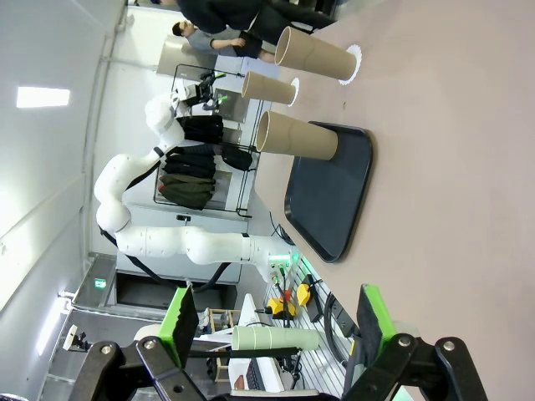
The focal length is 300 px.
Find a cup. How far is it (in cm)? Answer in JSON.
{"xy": [282, 134], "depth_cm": 56.7}
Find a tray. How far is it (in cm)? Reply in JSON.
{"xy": [323, 198], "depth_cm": 64.8}
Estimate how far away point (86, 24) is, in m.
2.522
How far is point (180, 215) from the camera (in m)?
4.296
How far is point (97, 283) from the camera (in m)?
4.228
